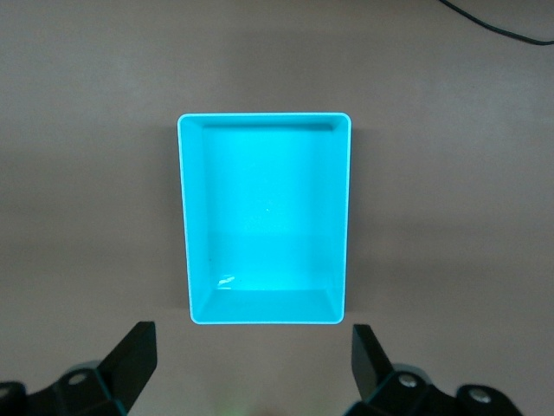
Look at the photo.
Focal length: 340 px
> Please tell me the depth of point (31, 297) as seen from the camera. Report lengths in centimeters. Number only.
60.9
> Where along the depth axis is point (172, 83), counting from the camera (centimeters)? Number only.
53.2
> Work out which of point (505, 182) and point (361, 361) is closer to the camera.
point (361, 361)
